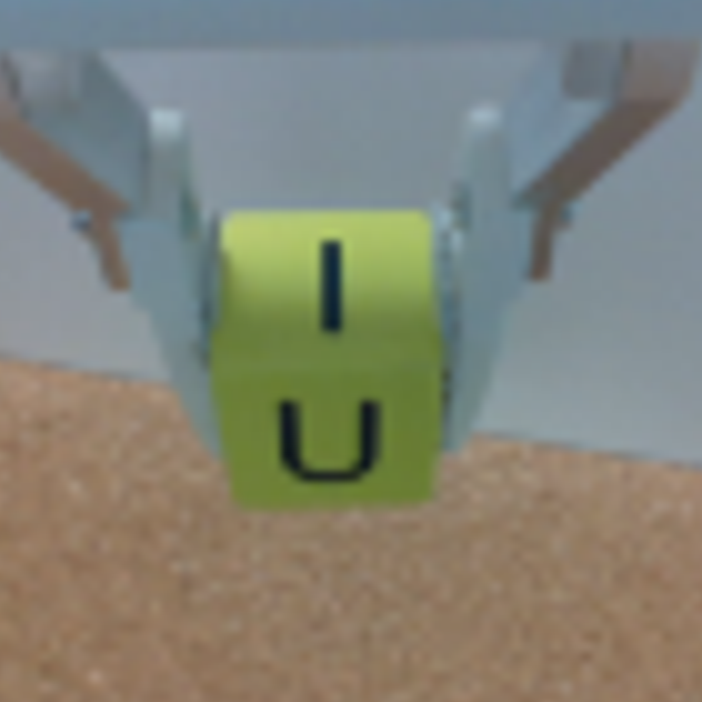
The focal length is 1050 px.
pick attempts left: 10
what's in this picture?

a robot gripper is holding a yellow-green block with black letters on it, above a speckled brown surface with a grey area behind it.

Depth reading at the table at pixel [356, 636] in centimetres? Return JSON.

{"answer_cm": 41.0}

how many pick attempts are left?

there are 10 pick attempts left.

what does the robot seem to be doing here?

it seems to be picking up or moving a small object with its gripper.

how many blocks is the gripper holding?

just one

